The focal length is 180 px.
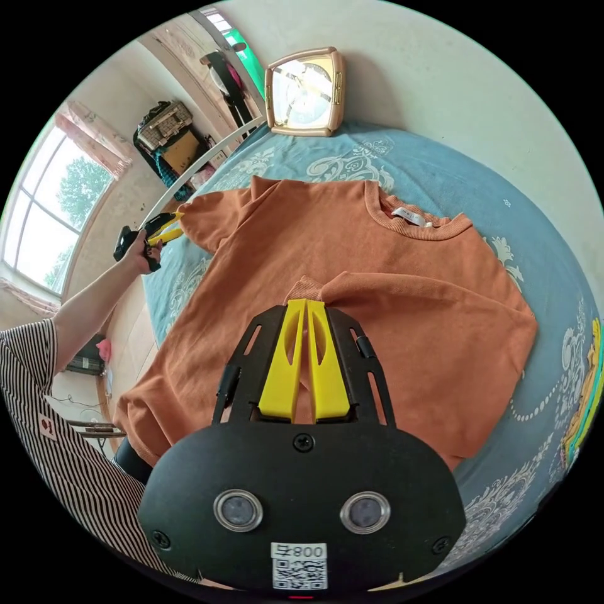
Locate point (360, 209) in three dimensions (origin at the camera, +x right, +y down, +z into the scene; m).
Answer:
(0.107, -0.186, 0.299)

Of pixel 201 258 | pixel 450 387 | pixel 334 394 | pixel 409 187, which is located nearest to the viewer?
pixel 334 394

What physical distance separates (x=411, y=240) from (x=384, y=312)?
13.5 cm

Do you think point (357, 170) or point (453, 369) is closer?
point (453, 369)

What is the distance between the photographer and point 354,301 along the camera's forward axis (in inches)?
9.48

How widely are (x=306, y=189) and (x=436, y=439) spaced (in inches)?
20.23

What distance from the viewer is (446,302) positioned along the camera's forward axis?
20.1 cm

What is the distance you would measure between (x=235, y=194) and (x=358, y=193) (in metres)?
0.357

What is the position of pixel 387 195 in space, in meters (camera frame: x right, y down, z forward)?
(0.166, -0.219, 0.288)

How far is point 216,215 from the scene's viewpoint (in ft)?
1.449

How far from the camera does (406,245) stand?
24.9cm

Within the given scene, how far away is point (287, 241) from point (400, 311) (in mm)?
239

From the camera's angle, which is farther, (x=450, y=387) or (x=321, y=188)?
(x=321, y=188)

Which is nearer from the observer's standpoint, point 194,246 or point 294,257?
point 294,257

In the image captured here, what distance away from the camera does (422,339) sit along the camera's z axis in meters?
0.206

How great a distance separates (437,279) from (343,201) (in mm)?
231

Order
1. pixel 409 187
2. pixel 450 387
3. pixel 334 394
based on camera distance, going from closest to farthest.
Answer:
pixel 334 394, pixel 450 387, pixel 409 187

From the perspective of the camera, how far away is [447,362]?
0.183m

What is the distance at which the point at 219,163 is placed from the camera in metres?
1.309

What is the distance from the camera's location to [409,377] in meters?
0.197

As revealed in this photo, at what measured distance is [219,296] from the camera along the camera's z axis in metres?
0.335

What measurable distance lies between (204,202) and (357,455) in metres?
0.663

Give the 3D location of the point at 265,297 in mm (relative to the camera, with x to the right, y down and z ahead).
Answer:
(-71, -16, 311)
